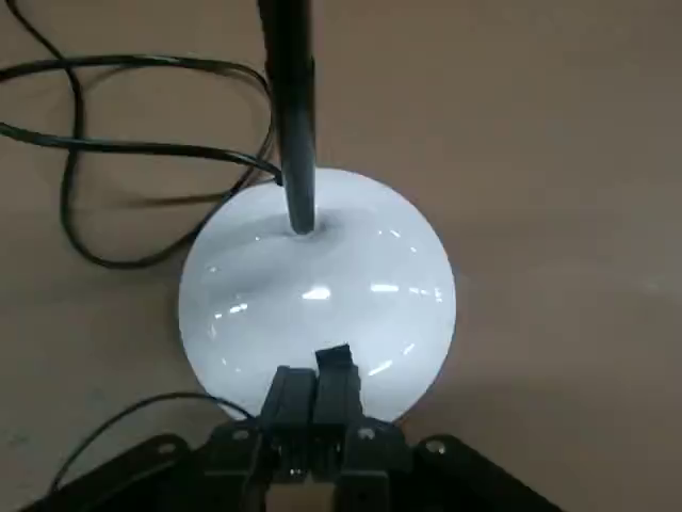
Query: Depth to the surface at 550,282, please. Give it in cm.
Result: About 22.6 centimeters from the camera.
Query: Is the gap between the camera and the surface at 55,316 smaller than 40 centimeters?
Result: yes
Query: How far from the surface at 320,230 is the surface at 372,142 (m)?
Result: Straight line: 0.067 meters.
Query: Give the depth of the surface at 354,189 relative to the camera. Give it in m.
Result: 0.221 meters.
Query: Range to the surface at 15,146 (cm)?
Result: I'd say 22.9 centimeters.
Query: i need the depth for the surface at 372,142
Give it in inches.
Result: Approximately 9.5 inches.
